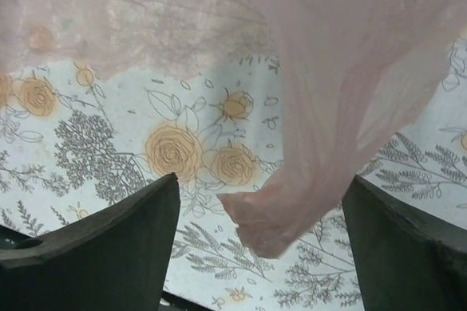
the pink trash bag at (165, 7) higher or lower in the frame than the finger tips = Higher.
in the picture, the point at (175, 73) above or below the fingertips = Above.
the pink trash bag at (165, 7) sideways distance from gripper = Left 57 mm.
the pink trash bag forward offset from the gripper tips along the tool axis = 110 mm.
